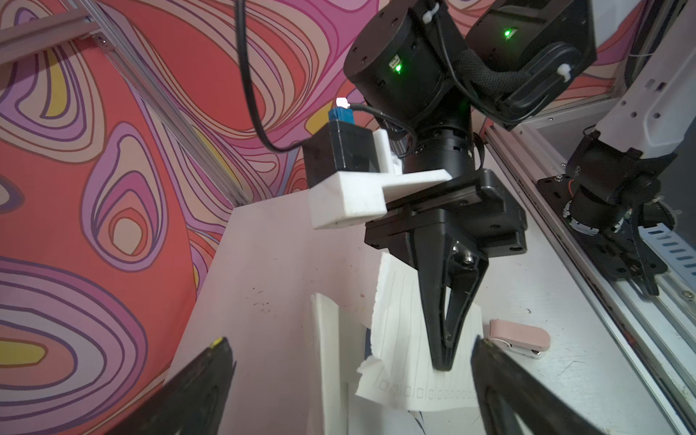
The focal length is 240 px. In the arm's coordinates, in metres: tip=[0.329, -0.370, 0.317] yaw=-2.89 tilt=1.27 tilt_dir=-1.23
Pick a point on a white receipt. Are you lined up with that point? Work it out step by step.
White receipt: at (410, 357)
Going straight down, the gripper lands at: (368, 374)
Error right in the image ≈ 0.019 m
Error up in the image ≈ 0.011 m
Image right, in the arm's axes = (cos(yaw), sin(yaw)) = (cos(-2.89), sin(-2.89)) = (-0.969, -0.249)
Image up, in the arm's axes = (-sin(yaw), cos(yaw)) = (0.249, -0.969)
Move = error right × image right + error up × image up = 0.019 × (-0.969, -0.249) + 0.011 × (0.249, -0.969) = (-0.016, -0.015) m
Goal = tip + move = (0.329, -0.370) + (-0.016, -0.015) = (0.313, -0.385) m
Length of the move = √((-0.016)² + (-0.015)²) = 0.022 m
Lined up (within 0.02 m)? 0.022 ≥ 0.02, so no
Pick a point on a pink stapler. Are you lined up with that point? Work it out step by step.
Pink stapler: at (517, 339)
Going straight down, the gripper lands at: (368, 374)
Error right in the image ≈ 0.141 m
Error up in the image ≈ 0.079 m
Image right, in the arm's axes = (cos(yaw), sin(yaw)) = (cos(-2.89), sin(-2.89)) = (-0.969, -0.249)
Image up, in the arm's axes = (-sin(yaw), cos(yaw)) = (0.249, -0.969)
Move = error right × image right + error up × image up = 0.141 × (-0.969, -0.249) + 0.079 × (0.249, -0.969) = (-0.117, -0.112) m
Goal = tip + move = (0.329, -0.370) + (-0.117, -0.112) = (0.212, -0.482) m
Length of the move = √((-0.117)² + (-0.112)²) = 0.162 m
Lined up (within 0.02 m)? 0.162 ≥ 0.02, so no
